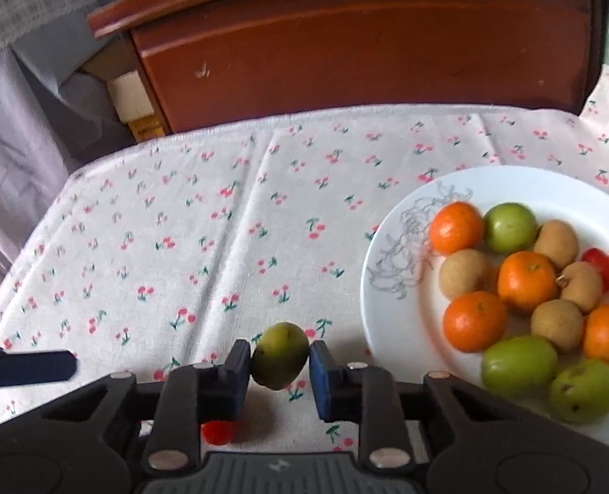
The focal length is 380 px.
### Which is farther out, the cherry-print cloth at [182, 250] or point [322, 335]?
the cherry-print cloth at [182, 250]

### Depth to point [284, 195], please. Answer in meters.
0.27 m

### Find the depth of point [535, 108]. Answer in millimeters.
293 mm

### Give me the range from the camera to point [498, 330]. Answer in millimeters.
144 mm

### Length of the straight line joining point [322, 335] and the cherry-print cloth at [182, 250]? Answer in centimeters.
12 cm

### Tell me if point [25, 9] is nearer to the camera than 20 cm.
no

